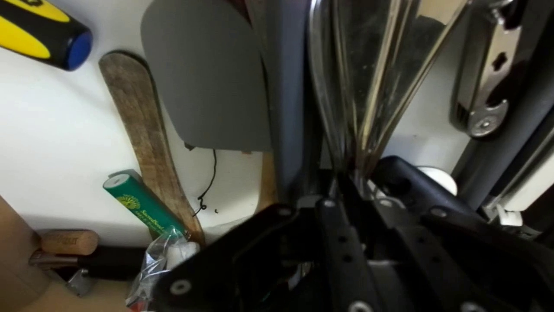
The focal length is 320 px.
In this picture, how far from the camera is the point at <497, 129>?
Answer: It's roughly 6.2 inches from the lens.
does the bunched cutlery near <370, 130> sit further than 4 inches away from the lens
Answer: Yes
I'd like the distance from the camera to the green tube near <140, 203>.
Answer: 9.2 inches, roughly.
